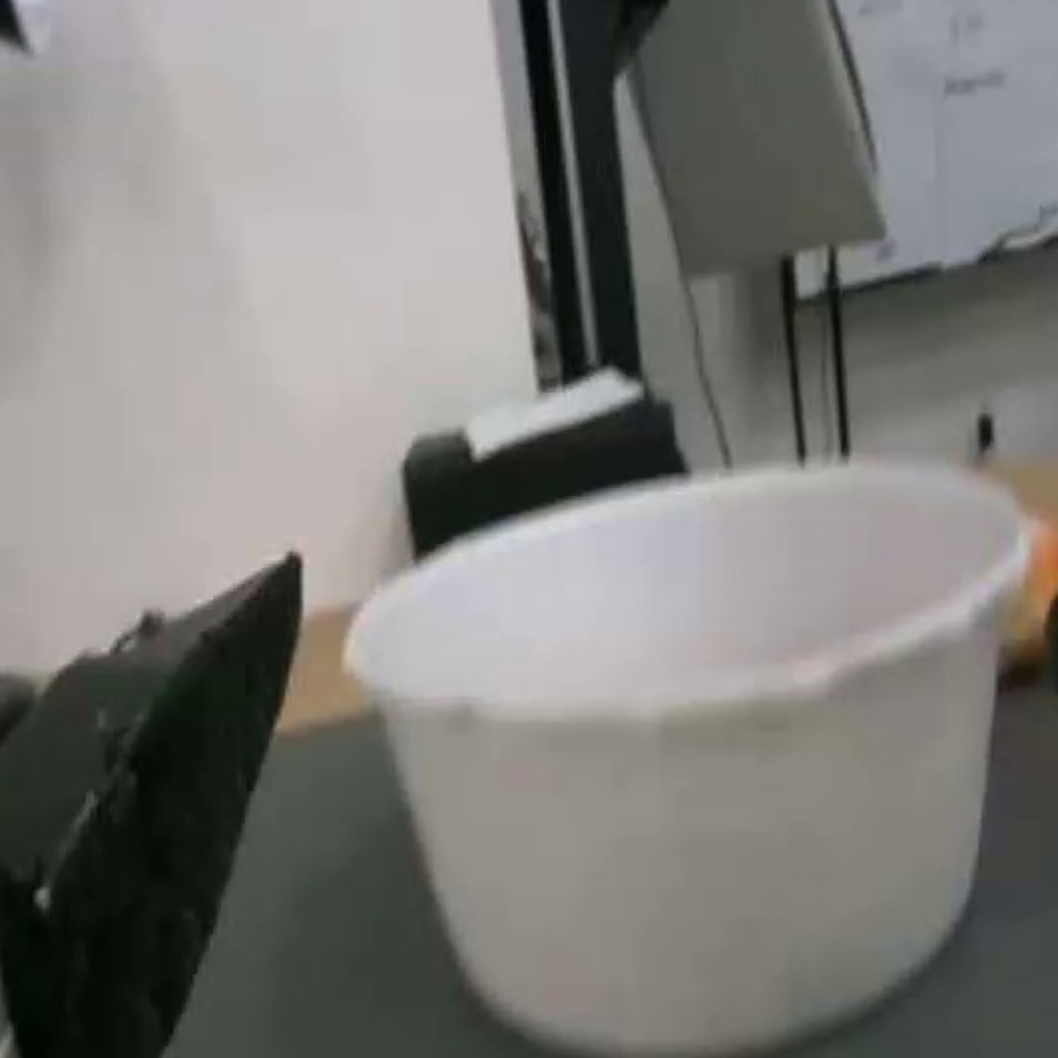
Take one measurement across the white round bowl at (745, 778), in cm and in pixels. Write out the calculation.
Actual size ≈ 20.8 cm
Endpoints: (653, 487), (823, 1025)
Apparent size = √((823 − 653)² + (1025 − 487)²) = 564 px
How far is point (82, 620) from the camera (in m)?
0.789
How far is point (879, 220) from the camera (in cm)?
178.3
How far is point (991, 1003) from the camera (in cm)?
27.8
